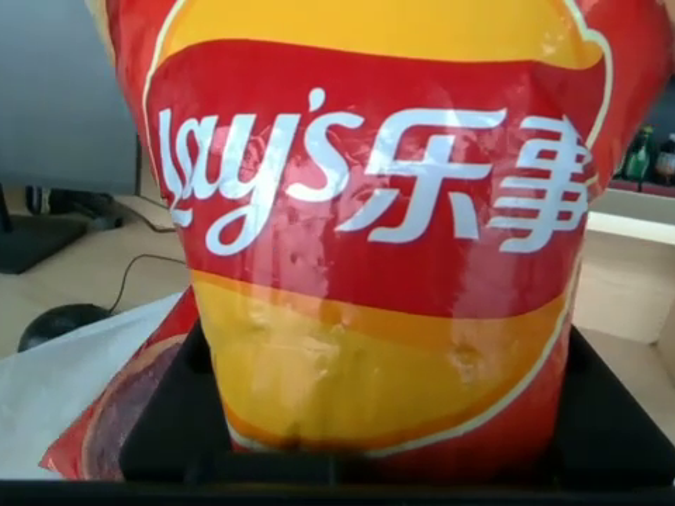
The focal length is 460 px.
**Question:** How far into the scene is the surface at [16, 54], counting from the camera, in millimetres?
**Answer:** about 592 mm

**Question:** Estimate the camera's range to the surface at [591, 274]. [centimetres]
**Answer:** about 55.2 cm

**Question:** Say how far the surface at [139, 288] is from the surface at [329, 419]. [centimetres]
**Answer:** about 58.1 cm

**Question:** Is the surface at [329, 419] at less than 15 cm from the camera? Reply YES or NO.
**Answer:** YES

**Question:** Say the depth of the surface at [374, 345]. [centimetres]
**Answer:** about 6.2 cm

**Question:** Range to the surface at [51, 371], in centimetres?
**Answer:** about 29.3 cm

